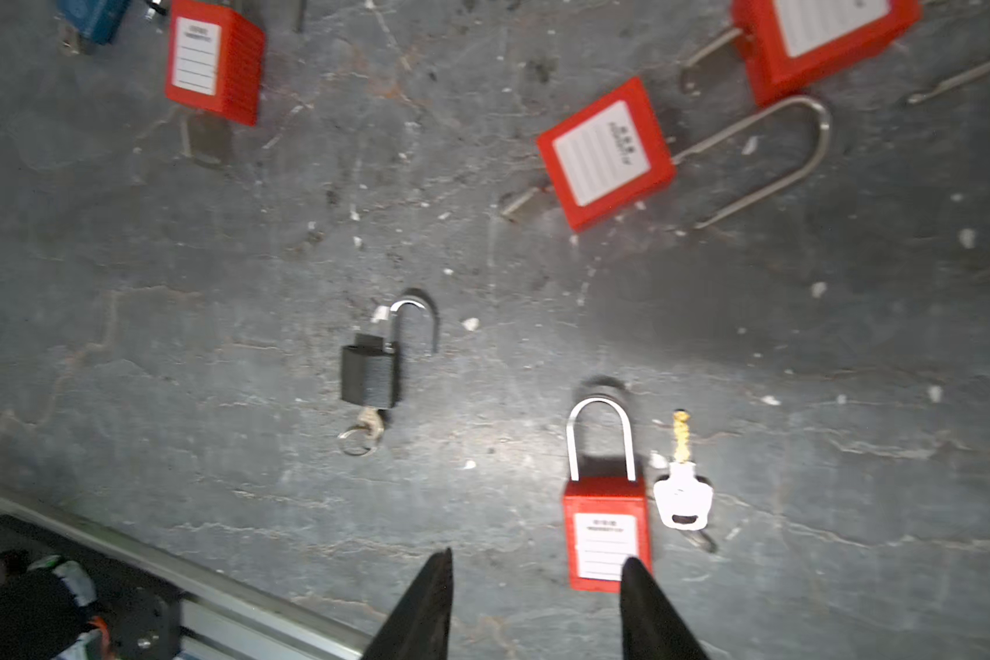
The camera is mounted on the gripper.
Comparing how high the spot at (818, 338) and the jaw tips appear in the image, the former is higher.
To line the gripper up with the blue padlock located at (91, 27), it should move 24.7 centimeters to the left and 14.1 centimeters up.
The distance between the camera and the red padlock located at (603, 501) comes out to 17.7 centimeters.
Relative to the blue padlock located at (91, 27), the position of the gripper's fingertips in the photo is lower.
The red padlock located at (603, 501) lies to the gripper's right.
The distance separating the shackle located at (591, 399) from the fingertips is 10.1 centimeters.
